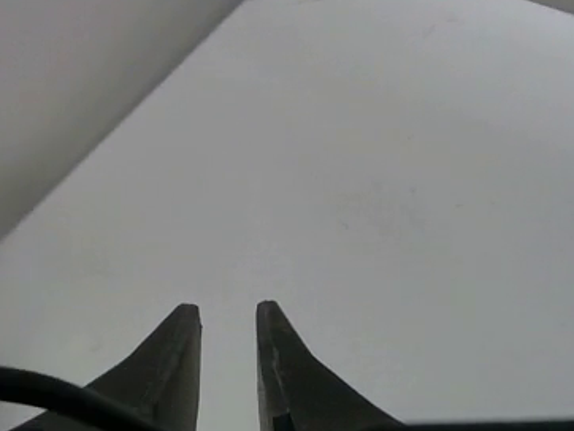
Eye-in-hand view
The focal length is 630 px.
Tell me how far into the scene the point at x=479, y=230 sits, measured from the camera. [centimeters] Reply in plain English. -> I'd estimate 49.9cm.
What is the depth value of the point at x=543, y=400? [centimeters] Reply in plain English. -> Around 41.0cm.
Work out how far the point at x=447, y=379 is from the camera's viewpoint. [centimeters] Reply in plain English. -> 44.6cm, roughly.
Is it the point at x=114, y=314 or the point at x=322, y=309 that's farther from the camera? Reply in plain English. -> Probably the point at x=114, y=314.
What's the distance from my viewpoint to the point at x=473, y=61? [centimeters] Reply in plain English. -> 59.7cm or so.
